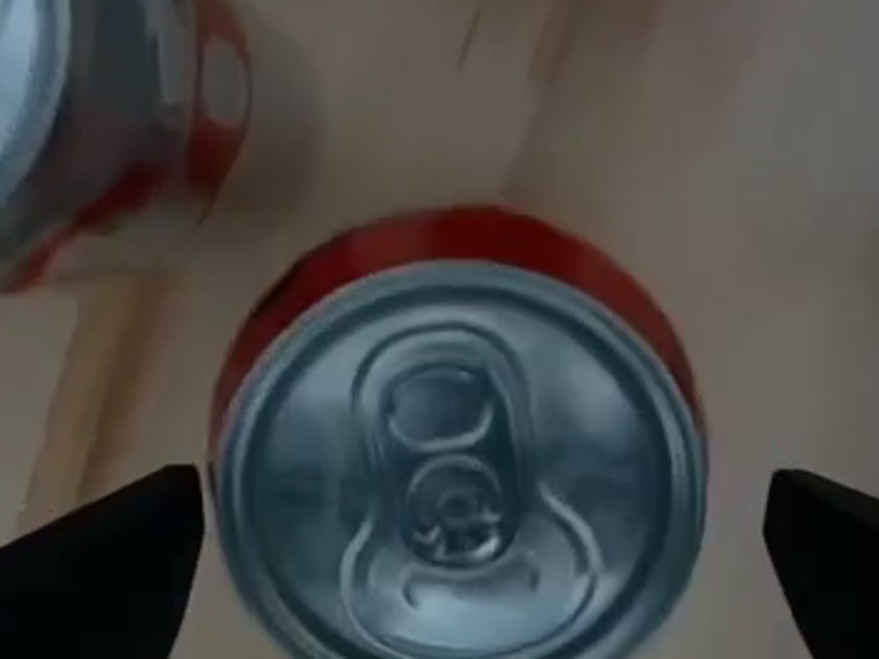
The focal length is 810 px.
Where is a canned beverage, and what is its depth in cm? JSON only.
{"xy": [458, 450], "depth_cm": 9.7}
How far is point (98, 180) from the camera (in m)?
0.097
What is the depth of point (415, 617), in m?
0.100
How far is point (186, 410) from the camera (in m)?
0.214
